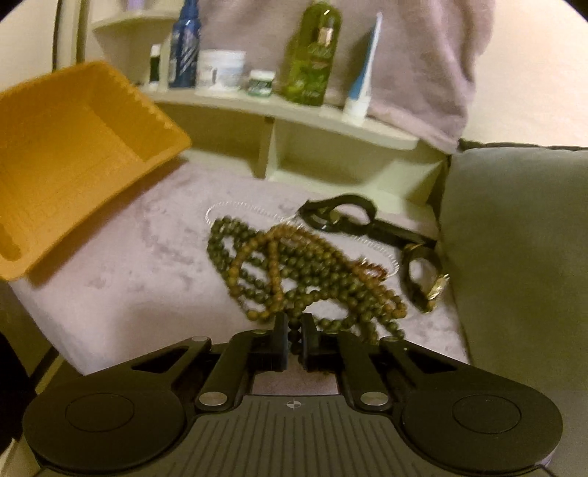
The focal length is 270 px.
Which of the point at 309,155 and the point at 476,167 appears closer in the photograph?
the point at 476,167

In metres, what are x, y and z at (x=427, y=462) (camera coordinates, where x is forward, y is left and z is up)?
(0.034, -0.024, -0.038)

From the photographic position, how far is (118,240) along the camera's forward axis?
0.21 metres

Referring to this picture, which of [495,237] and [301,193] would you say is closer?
[495,237]

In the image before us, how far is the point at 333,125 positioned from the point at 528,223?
211mm

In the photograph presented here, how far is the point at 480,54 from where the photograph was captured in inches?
8.51

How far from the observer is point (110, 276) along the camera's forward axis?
17.9cm

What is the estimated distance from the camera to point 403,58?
0.836 feet

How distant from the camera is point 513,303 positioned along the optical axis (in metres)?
0.15

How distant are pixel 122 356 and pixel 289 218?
0.652 ft

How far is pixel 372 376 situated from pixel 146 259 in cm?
19.6

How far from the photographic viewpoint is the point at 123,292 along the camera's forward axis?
0.17 metres

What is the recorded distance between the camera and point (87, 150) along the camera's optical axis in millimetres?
257

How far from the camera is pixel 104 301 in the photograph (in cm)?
16.2

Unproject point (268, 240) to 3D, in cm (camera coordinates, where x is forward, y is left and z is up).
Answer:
(22.3, 2.0, 1.0)

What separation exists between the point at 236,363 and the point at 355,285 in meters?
0.15

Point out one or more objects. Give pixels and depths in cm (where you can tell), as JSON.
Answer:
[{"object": "mauve cloth", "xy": [139, 257], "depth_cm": 20.0}, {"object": "thin white pearl chain", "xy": [209, 212]}, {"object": "grey cushion", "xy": [514, 238], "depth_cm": 16.3}, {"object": "gold case", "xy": [429, 283]}]

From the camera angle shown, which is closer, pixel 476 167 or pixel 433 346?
pixel 433 346
